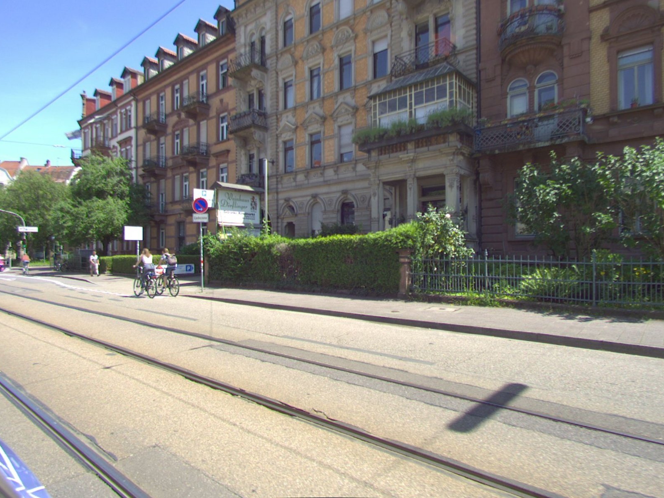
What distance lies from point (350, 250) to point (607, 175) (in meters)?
7.22

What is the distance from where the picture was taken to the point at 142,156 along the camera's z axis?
3661cm

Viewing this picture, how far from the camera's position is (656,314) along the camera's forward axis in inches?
333

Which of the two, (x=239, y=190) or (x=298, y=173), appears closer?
(x=239, y=190)

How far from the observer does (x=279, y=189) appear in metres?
24.9

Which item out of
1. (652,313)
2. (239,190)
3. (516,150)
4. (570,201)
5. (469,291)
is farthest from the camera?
(239,190)

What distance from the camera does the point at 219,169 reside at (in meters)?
29.4

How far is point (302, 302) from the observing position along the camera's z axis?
38.4 feet

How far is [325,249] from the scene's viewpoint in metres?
14.3

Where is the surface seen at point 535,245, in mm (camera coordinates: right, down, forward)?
(7698, -132, 15677)

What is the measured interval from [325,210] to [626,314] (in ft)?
51.3

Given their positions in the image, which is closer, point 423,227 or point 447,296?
point 447,296

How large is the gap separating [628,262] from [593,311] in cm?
174

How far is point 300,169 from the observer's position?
926 inches

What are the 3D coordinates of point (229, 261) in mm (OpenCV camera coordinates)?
(-4388, 525, 17679)

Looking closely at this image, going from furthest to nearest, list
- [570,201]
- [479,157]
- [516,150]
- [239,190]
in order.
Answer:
[239,190] → [479,157] → [516,150] → [570,201]

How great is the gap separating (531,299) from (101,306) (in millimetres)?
11361

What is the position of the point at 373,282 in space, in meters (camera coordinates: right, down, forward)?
(1.30, 1.02, 13.04)

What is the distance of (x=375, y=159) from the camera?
1758cm

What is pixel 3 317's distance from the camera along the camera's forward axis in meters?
9.54

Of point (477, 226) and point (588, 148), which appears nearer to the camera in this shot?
point (588, 148)

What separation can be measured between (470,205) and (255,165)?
47.5ft

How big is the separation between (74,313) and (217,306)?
3.44 m
